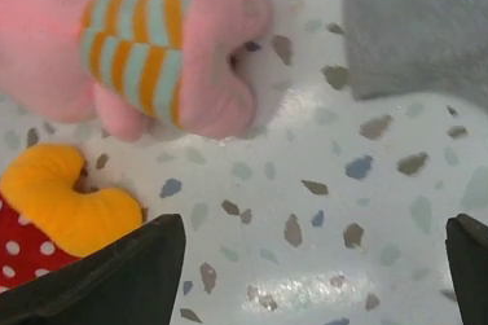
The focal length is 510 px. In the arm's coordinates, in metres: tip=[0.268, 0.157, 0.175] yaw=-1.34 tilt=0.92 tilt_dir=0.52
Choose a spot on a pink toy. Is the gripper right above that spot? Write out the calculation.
Pink toy: pixel (82, 34)
Spot straight below the gripper: (411, 192)
Offset right in the image: about -0.165 m
Offset up in the image: about 0.087 m
Image right, in the arm's axes = (cos(yaw), sin(yaw)) = (cos(-1.34), sin(-1.34)) = (0.229, -0.973)
Image up, in the arm's axes = (-sin(yaw), cos(yaw)) = (0.973, 0.229)
Move = offset right * image right + offset up * image up = -0.165 * (0.229, -0.973) + 0.087 * (0.973, 0.229) = (0.047, 0.180) m
Target = tip + move = (0.268, 0.157) + (0.047, 0.180) = (0.315, 0.337) m
Length of the move = sqrt(0.047^2 + 0.180^2) = 0.186 m
Lined up (within 0.02 m)? 0.186 >= 0.02, so no
